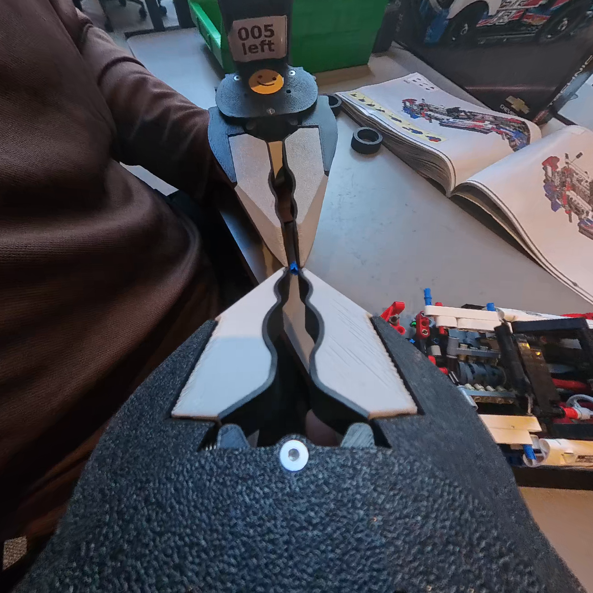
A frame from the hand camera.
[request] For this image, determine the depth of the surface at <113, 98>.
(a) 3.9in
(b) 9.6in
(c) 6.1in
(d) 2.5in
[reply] b
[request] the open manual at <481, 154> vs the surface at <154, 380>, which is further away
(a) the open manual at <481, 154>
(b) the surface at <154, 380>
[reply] a
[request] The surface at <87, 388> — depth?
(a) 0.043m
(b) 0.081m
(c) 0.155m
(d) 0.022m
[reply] c
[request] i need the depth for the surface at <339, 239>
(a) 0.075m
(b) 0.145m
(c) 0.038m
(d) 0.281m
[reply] d
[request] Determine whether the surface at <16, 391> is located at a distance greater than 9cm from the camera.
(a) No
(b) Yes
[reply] b
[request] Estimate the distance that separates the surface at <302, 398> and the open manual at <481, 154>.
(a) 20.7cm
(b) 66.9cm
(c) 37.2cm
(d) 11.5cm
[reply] c
